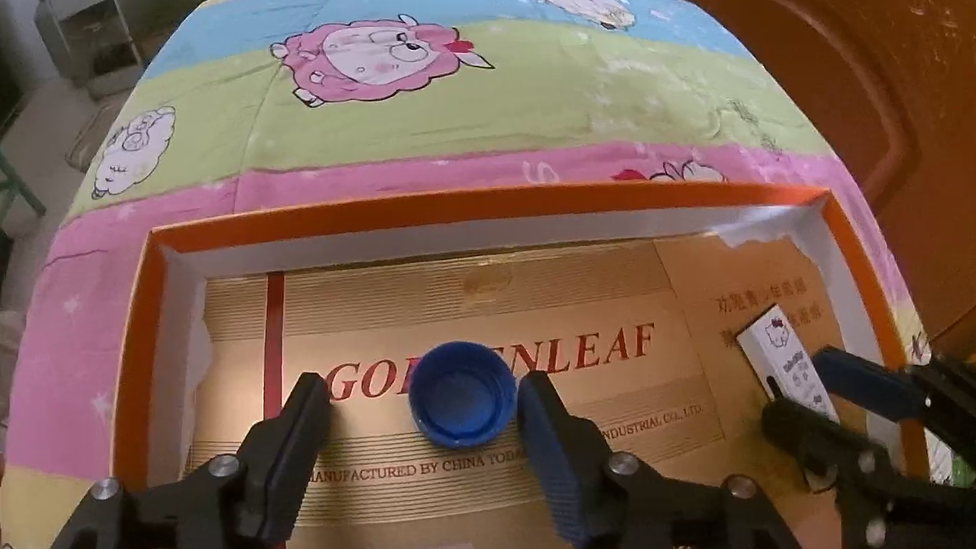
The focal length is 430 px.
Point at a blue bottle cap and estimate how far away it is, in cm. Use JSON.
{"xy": [461, 404], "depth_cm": 12.0}
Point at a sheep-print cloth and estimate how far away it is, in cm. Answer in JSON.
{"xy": [430, 86], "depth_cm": 21.2}
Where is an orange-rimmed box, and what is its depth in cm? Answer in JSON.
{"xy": [471, 202], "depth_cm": 13.0}
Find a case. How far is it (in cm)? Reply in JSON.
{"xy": [787, 353], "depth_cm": 11.7}
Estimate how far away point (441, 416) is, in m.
0.12
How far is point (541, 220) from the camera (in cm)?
14.1
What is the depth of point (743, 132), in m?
0.21
